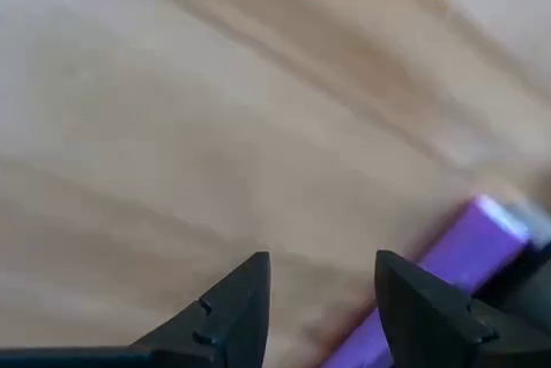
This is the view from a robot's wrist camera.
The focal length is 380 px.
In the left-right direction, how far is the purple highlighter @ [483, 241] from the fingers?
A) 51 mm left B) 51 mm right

B

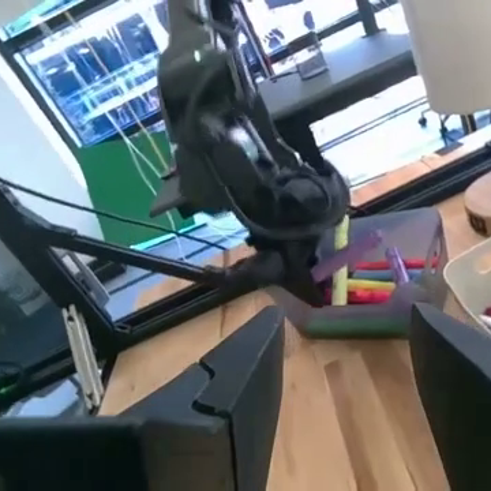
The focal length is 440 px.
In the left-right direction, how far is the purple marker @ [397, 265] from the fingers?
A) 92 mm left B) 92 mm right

B

